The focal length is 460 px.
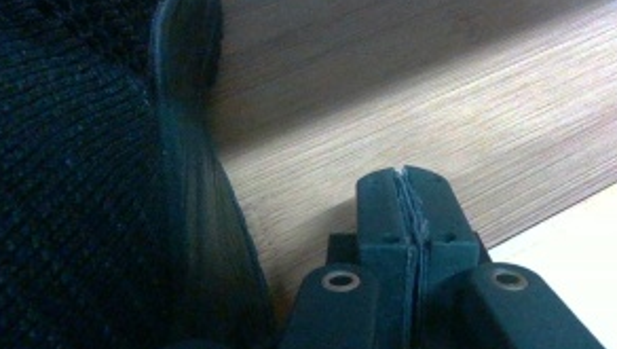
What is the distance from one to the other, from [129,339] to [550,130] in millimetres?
115

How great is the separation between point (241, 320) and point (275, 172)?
0.05 m

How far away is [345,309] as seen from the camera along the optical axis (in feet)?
0.20

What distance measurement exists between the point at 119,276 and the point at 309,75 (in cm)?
9.1

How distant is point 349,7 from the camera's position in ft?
0.55

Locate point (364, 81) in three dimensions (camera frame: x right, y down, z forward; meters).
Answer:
(0.018, -0.029, 0.145)

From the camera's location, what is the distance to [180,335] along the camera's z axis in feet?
0.26

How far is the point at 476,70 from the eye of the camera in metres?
0.14

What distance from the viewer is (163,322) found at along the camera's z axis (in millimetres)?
77

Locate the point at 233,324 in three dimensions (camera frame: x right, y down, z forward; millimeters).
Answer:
(-14, 28, 87)

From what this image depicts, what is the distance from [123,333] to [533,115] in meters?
0.12

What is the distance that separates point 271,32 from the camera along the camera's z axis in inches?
6.54

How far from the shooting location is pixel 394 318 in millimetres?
75

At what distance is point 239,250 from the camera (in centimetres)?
10.1

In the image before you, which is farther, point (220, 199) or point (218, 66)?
point (218, 66)

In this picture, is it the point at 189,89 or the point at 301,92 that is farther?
the point at 301,92

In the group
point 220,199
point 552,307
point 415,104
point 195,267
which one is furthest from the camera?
point 415,104
